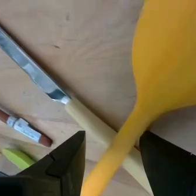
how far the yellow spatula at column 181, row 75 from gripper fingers 5.5 cm
